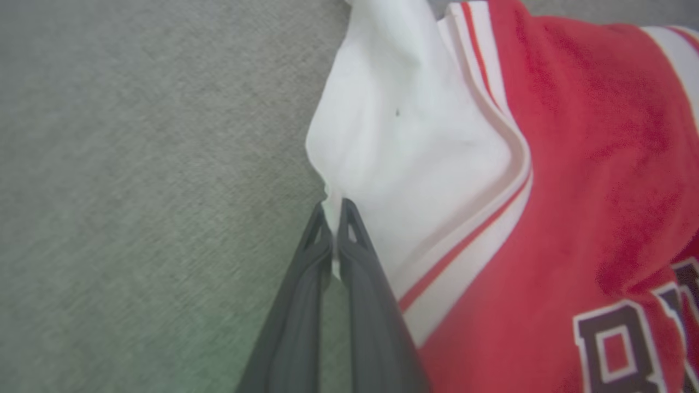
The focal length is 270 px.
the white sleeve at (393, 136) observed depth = 4.1 in
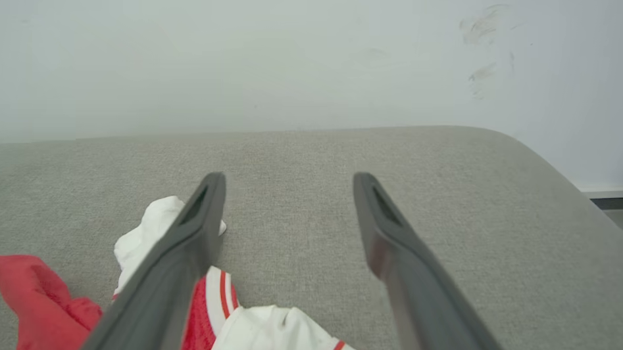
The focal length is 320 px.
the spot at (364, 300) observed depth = 10.0 in
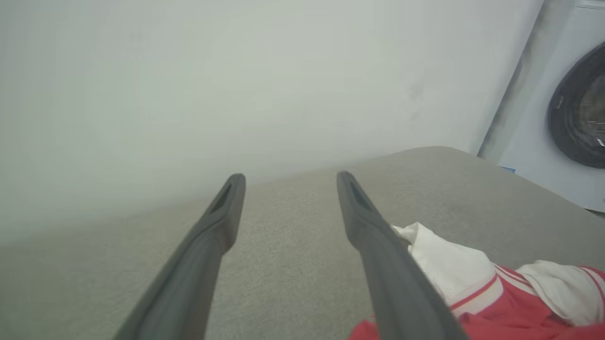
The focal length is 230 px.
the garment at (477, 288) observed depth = 8.3 in
